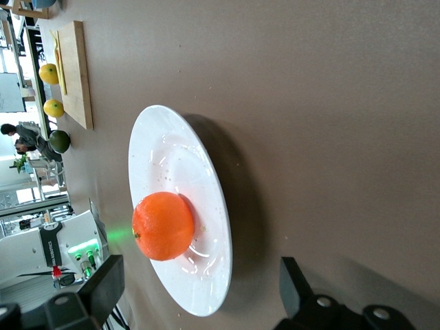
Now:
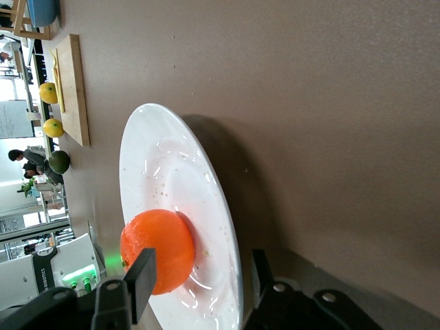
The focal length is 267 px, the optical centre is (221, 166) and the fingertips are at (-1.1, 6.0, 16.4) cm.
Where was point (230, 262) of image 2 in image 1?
[222, 236]
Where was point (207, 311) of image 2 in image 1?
[203, 274]
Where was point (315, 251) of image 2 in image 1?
[289, 229]
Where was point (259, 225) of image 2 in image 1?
[246, 208]
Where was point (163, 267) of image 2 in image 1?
[169, 238]
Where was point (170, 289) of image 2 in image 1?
[174, 256]
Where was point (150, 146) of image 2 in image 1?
[156, 139]
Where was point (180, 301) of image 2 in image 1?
[181, 267]
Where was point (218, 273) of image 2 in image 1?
[213, 244]
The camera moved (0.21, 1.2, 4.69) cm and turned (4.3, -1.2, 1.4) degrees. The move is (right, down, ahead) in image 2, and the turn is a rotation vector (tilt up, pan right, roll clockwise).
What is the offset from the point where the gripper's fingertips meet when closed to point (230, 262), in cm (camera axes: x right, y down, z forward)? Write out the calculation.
In image 1: (222, 236)
Lens distortion: small
Without the rotation = (222, 236) rotated by (-4.3, 1.2, -1.4) degrees = (230, 258)
Shift in y = 258 − 262 = -4 px, too small to triangulate
Depth by eye ≈ 15.6 cm
Right of the camera = (x − centre x) × depth / focal length = (230 − 221) × 15.6 / 267 = 0.5 cm
Down from the camera = (y − centre y) × depth / focal length = (262 − 166) × 15.6 / 267 = 5.6 cm
Offset = (right, down, depth) − fingertips = (0.5, 5.6, 15.6) − (-1.1, 6.0, 16.4) = (1.6, -0.4, -0.8) cm
Would the fingertips close on that exact spot? yes
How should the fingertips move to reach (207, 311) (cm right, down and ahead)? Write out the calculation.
In image 1: (203, 274)
Lens distortion: small
Without the rotation = (203, 274) rotated by (-4.3, 1.2, -1.4) degrees = (211, 298)
Shift in y = 298 − 311 = -13 px
Pixels from centre = 298 − 166 = 132 px
Depth = (focal length × move down − pixels from centre × move ahead) / shift = (267 × 1.2 − 132 × 4.69) / (-13) = (320.4 − 619.08) / (-13) = -298.68 / (-13) = 23.0 cm
Right of the camera = (x − centre x) × depth / focal length = (207 − 221) × 23.0 / 267 = -1.2 cm
Down from the camera = (y − centre y) × depth / focal length = (311 − 166) × 23.0 / 267 = 12.5 cm
Offset = (right, down, depth) − fingertips = (-1.2, 12.5, 23.0) − (-1.1, 6.0, 16.4) = (-0.1, 6.5, 6.6) cm
Would the fingertips close on that exact spot? no
